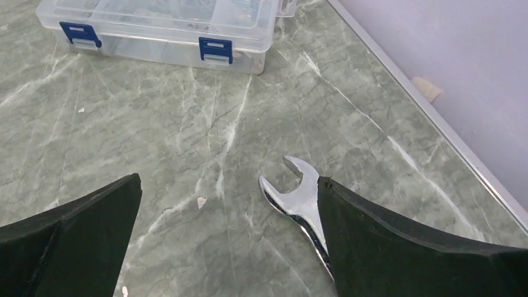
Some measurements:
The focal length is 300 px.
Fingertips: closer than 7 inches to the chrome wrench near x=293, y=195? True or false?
True.
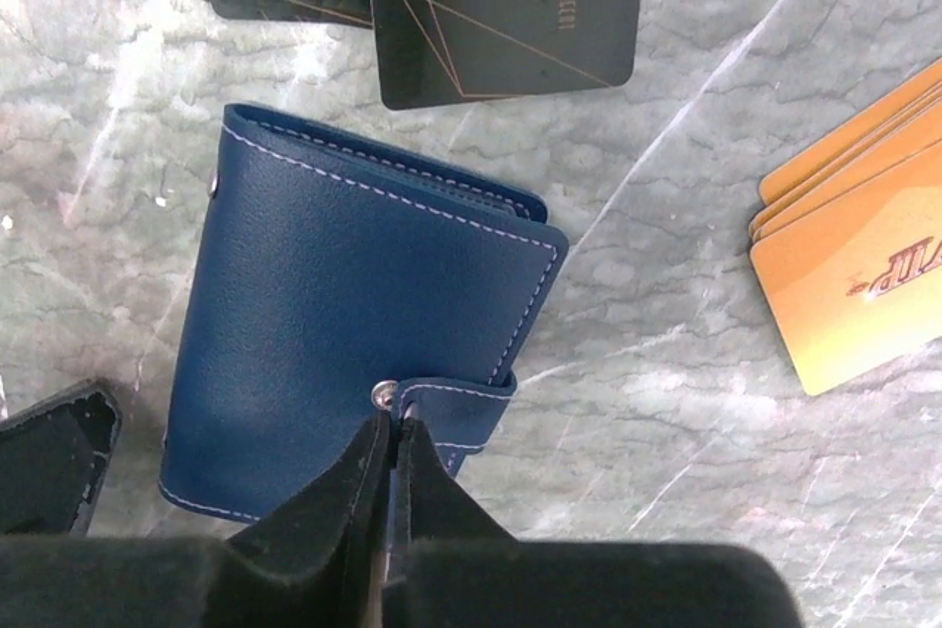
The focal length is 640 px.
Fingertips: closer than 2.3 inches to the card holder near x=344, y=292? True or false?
True.
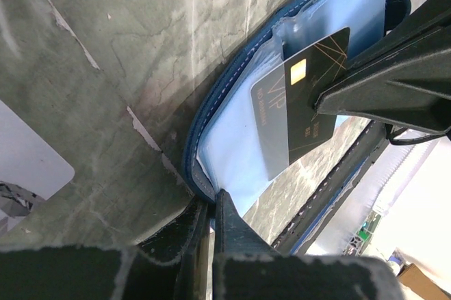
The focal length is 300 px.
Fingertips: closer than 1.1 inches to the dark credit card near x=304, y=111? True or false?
False.
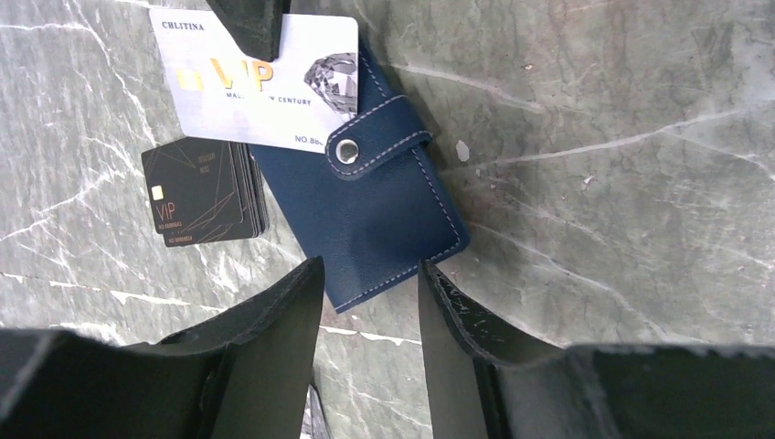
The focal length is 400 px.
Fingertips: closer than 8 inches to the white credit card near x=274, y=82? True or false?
True.
